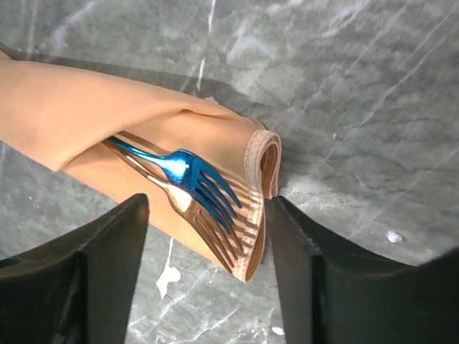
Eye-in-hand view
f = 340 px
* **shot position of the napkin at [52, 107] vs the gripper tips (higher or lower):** higher
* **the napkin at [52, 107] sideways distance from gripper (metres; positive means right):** -0.099
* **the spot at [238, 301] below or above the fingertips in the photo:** below
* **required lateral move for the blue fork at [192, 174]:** left
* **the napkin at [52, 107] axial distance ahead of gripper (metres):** 0.076
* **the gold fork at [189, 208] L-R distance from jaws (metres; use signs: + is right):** -0.012
